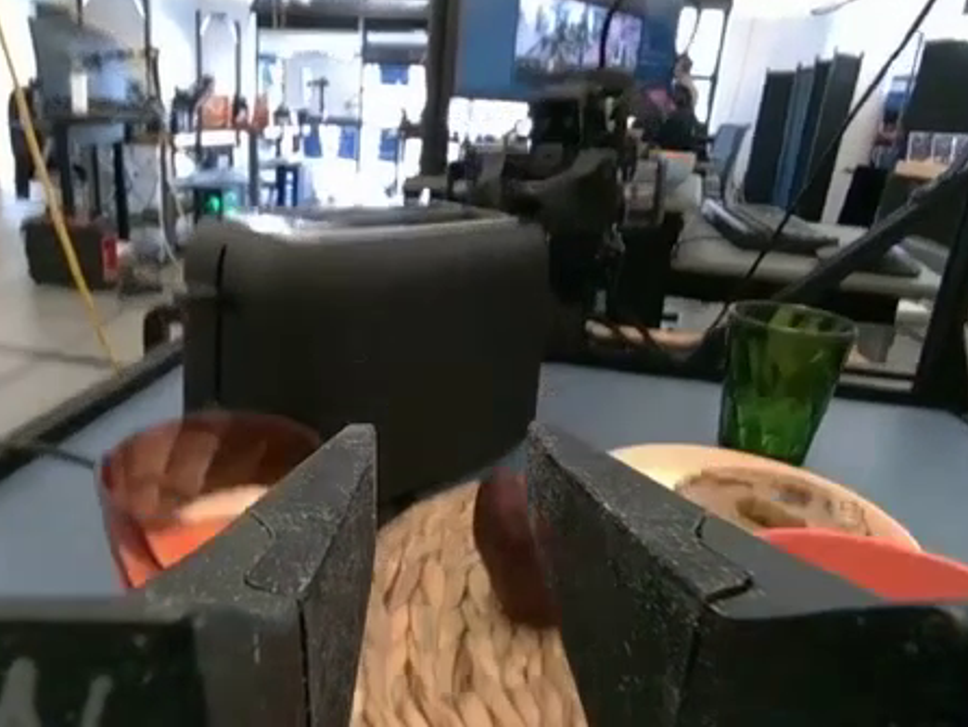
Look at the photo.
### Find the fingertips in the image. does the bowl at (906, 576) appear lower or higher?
The bowl at (906, 576) is lower in the image.

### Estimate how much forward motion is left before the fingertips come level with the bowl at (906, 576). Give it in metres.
The bowl at (906, 576): 0.136 metres.

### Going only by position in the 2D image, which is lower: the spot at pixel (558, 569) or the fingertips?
The spot at pixel (558, 569) is lower in the 2D image.

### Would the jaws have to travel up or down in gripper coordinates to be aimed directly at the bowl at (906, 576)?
Shift down.

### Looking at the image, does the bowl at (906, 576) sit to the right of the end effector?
Yes

